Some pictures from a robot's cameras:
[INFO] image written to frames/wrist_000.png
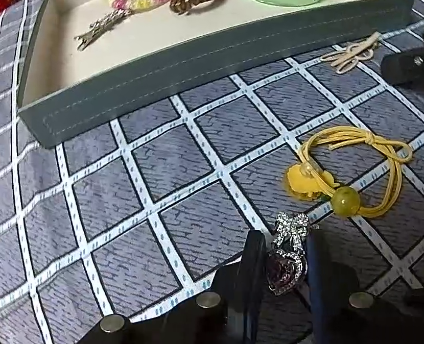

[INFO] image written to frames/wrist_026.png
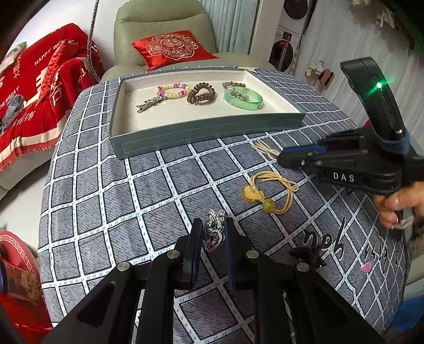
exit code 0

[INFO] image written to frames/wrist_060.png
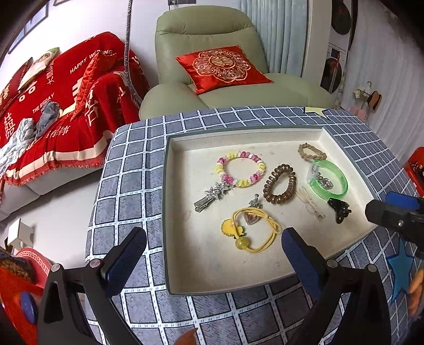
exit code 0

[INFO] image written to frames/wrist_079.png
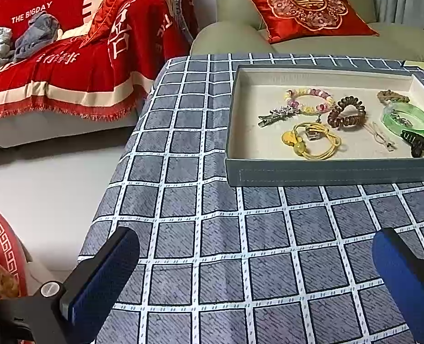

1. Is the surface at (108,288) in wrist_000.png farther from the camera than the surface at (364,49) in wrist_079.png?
No
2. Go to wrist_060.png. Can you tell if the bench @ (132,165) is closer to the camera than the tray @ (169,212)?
No
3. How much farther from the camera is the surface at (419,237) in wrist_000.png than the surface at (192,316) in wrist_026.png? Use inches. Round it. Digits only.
1
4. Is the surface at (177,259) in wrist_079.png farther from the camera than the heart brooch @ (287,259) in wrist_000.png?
Yes
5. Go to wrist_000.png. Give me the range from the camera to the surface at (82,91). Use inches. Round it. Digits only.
6
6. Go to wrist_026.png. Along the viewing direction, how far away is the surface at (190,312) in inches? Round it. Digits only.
4
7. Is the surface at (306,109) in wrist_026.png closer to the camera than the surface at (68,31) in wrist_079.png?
Yes
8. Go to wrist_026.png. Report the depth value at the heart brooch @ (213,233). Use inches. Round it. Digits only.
5
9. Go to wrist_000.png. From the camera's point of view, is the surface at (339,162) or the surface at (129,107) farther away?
surface at (129,107)
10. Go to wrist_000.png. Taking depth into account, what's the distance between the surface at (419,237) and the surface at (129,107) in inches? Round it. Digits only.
7
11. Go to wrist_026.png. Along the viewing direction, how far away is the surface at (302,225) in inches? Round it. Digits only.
6
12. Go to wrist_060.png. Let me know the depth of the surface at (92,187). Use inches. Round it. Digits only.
36
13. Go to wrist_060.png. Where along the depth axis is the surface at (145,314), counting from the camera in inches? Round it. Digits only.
5
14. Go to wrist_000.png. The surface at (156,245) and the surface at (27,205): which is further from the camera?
surface at (27,205)
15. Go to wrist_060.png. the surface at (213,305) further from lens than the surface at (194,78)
No
